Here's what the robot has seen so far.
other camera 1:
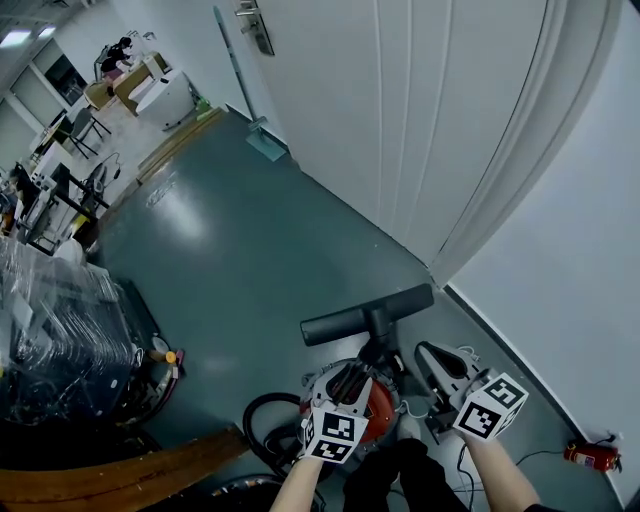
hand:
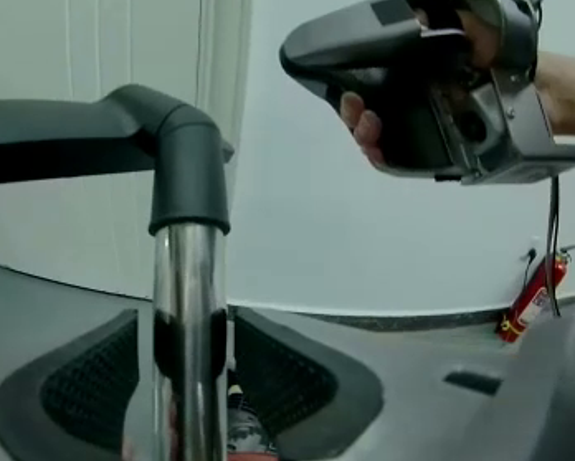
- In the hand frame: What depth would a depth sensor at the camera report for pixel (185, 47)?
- 40.7 cm
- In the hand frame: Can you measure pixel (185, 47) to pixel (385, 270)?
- 86.5 cm
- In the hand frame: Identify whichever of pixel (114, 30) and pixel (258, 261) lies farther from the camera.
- pixel (258, 261)
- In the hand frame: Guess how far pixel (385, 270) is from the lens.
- 87.1 cm
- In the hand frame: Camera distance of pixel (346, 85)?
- 15.6 cm
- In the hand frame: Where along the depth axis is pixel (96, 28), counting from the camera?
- 32.2 cm
